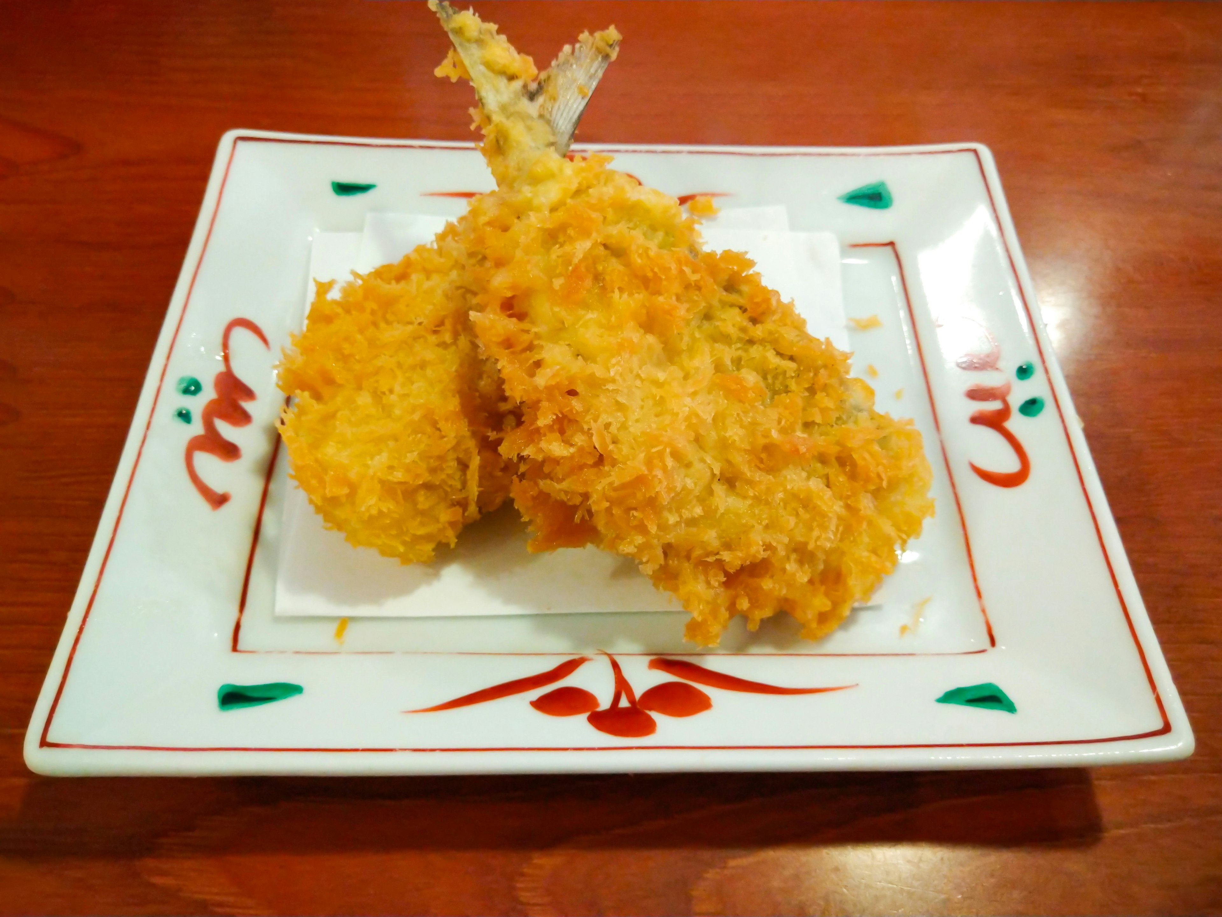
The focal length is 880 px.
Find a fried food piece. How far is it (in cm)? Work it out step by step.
Location: (396, 408)
Opposite edges: (389, 264), (403, 560)
Size in the image = √((403 - 389)² + (560 - 264)²) = 296 px
True size ≈ 6.3 cm
Depth = focal length · true size / size in the image = 880 · 6.3 / 296 = 18.7 cm
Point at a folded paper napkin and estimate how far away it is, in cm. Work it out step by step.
Location: (505, 535)
Opposite edges: (275, 613), (832, 236)
Size in the image = √((832 - 275)² + (613 - 236)²) = 673 px
True size ≈ 14.7 cm
Depth = focal length · true size / size in the image = 880 · 14.7 / 673 = 19.2 cm
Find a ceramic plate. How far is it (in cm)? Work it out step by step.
Location: (625, 679)
Opposite edges: (94, 542), (1104, 516)
Size in the image = √((1104 - 94)² + (542 - 516)²) = 1010 px
True size ≈ 21.1 cm
Depth = focal length · true size / size in the image = 880 · 21.1 / 1010 = 18.4 cm
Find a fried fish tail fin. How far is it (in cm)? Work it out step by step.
Location: (576, 82)
Opposite edges: (556, 151), (611, 26)
Size in the image = √((611 - 556)² + (151 - 26)²) = 137 px
True size ≈ 2.8 cm
Depth = focal length · true size / size in the image = 880 · 2.8 / 137 = 18.0 cm
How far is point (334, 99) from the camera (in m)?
0.297
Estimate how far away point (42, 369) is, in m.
0.226
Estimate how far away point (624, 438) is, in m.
0.160
